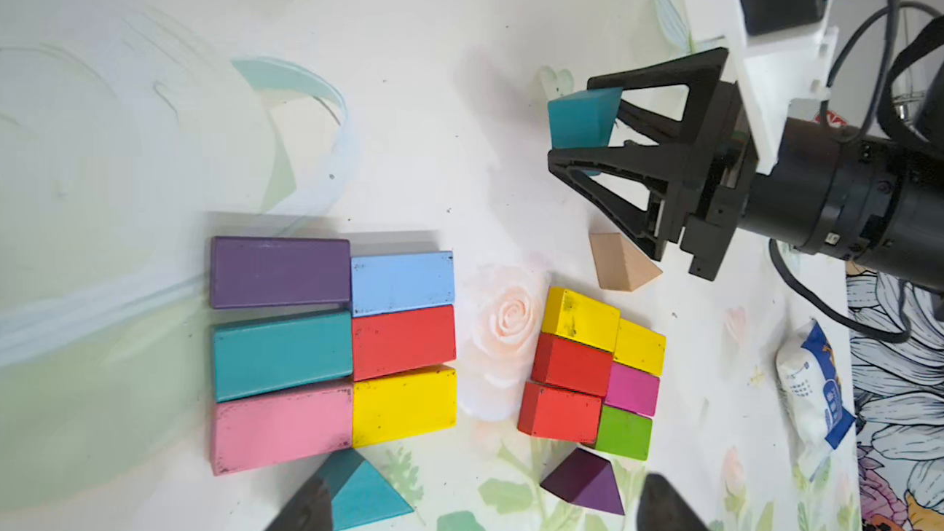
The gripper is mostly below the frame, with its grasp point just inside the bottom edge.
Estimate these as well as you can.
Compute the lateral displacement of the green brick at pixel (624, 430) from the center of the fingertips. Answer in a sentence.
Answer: Taken left-right from the claw, the green brick at pixel (624, 430) is located 9.9 cm right.
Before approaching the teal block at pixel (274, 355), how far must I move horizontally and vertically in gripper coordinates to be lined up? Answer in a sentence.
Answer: Aligning the claw with the teal block at pixel (274, 355) in gripper coordinates takes 9.7 cm left and 5.9 cm down.
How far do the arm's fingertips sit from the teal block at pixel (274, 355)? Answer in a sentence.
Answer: Distance from the claw tips to the teal block at pixel (274, 355) is estimated at 15.9 cm.
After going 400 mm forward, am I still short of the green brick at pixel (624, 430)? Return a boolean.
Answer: false
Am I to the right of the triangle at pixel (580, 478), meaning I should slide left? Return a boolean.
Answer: false
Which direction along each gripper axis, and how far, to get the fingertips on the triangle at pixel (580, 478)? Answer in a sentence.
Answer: The TCP reaches the triangle at pixel (580, 478) after a tool-frame translation of 5.9 cm right, 19.4 cm down and 15.6 cm forward.
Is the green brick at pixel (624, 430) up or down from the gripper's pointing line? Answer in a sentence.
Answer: To aim directly at the green brick at pixel (624, 430), the end effector must shift, in its own frame, down.
